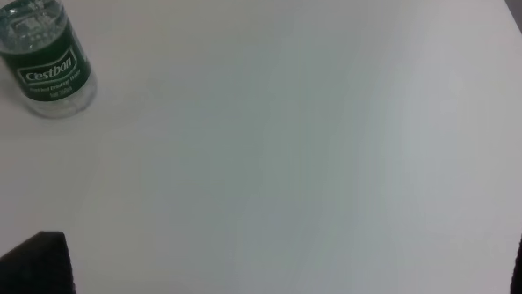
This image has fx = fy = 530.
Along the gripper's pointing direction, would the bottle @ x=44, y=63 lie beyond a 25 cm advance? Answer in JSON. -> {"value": false}
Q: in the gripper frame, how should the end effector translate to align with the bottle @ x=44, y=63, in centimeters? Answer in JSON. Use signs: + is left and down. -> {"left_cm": 12.4, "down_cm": -0.1}
